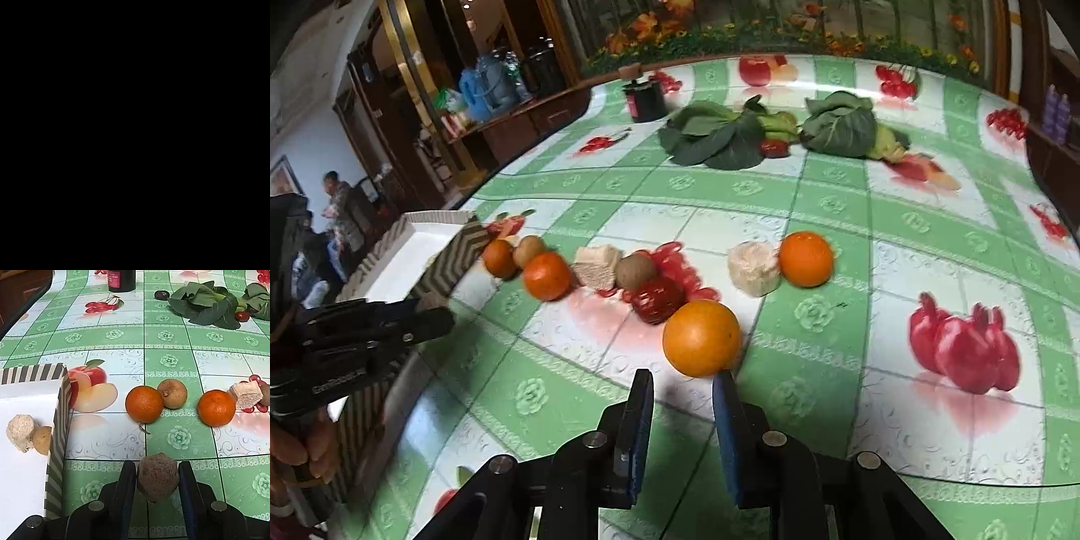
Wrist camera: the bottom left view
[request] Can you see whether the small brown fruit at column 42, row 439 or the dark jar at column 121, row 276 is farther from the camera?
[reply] dark jar
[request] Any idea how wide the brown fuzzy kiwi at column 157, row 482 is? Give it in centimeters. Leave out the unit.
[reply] 2.3
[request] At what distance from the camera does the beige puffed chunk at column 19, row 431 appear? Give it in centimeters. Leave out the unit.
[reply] 14.4
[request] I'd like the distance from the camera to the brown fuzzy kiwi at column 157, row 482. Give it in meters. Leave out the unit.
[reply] 0.106
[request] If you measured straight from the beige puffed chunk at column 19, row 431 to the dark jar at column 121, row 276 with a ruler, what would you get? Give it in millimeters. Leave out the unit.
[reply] 337
